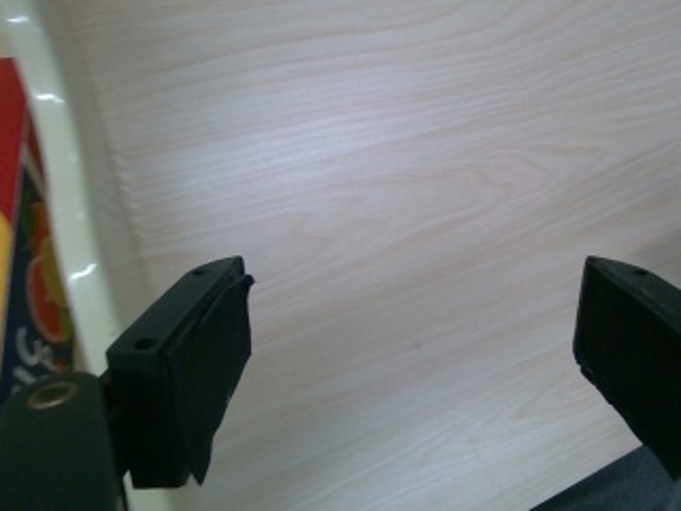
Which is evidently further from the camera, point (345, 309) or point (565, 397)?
point (565, 397)

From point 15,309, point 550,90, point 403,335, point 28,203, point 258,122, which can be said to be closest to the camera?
point 15,309

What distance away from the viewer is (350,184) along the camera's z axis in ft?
1.015

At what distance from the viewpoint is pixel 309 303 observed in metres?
0.302

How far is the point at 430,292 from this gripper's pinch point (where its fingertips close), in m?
0.216

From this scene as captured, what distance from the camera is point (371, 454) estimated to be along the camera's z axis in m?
0.311

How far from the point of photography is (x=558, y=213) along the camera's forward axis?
0.350m

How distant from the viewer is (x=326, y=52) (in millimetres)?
306

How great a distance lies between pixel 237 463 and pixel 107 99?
0.231m

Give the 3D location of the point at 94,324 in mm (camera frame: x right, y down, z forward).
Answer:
(-67, 19, 129)

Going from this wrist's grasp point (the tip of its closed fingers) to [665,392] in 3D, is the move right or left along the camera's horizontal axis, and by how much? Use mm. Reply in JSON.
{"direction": "right", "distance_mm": 37}

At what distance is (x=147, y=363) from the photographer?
6.7cm

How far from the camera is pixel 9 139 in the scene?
0.192m

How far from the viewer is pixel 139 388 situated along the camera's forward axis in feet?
0.224

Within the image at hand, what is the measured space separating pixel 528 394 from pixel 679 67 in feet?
1.026

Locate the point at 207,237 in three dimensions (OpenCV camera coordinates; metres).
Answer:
(-0.081, -0.011, 0.287)

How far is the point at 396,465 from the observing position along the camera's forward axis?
31.5 centimetres

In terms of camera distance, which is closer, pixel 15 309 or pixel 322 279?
pixel 15 309

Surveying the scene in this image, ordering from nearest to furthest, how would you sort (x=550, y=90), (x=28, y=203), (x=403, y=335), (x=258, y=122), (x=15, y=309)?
(x=15, y=309) < (x=28, y=203) < (x=258, y=122) < (x=403, y=335) < (x=550, y=90)

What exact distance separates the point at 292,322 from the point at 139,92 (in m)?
0.166

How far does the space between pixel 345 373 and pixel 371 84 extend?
7.72 inches

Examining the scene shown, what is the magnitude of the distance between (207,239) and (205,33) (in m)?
0.127

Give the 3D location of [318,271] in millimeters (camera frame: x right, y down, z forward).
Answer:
(-14, 10, 304)

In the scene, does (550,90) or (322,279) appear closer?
(322,279)

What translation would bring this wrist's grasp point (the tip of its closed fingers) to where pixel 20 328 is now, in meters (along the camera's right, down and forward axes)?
(-0.118, 0.016, 0.039)

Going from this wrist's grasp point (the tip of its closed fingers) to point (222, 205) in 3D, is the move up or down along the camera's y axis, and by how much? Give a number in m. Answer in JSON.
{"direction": "up", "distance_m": 0.038}

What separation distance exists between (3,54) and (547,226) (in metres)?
0.364
